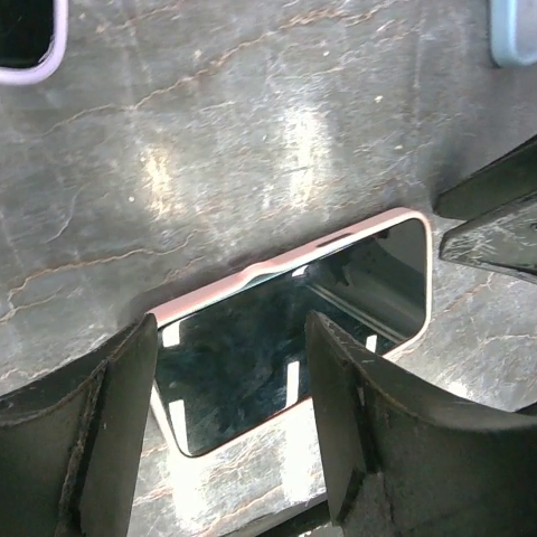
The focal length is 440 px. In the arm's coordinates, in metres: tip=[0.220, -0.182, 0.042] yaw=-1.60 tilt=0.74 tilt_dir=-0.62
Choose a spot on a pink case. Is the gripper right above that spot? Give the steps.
Pink case: at (39, 72)
Where the gripper would land: (202, 301)
Gap right in the picture ≈ -0.050 m
Gap up in the picture ≈ 0.080 m
Picture right, in the arm's axes = (cos(yaw), sin(yaw)) = (cos(-1.60), sin(-1.60)) = (-0.029, -1.000)
Picture up, in the arm's axes = (-sin(yaw), cos(yaw)) = (1.000, -0.029)
Move = gap right × picture right + gap up × picture up = -0.050 × (-0.029, -1.000) + 0.080 × (1.000, -0.029) = (0.081, 0.048) m
New position = tip + move = (0.220, -0.182) + (0.081, 0.048) = (0.301, -0.134) m
Length of the move = √(0.081² + 0.048²) = 0.094 m
Lined up (within 0.02 m)? 0.094 ≥ 0.02, so no
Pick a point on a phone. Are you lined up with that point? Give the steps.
Phone: at (233, 369)
Where the gripper would land: (202, 301)
Gap right in the picture ≈ 0.013 m
Gap up in the picture ≈ -0.034 m
Picture right, in the arm's axes = (cos(yaw), sin(yaw)) = (cos(-1.60), sin(-1.60)) = (-0.029, -1.000)
Picture up, in the arm's axes = (-sin(yaw), cos(yaw)) = (1.000, -0.029)
Move = gap right × picture right + gap up × picture up = 0.013 × (-0.029, -1.000) + (-0.034) × (1.000, -0.029) = (-0.034, -0.012) m
New position = tip + move = (0.220, -0.182) + (-0.034, -0.012) = (0.186, -0.194) m
Length of the move = √((-0.034)² + (-0.012)²) = 0.036 m
Lined up (within 0.02 m)? 0.036 ≥ 0.02, so no
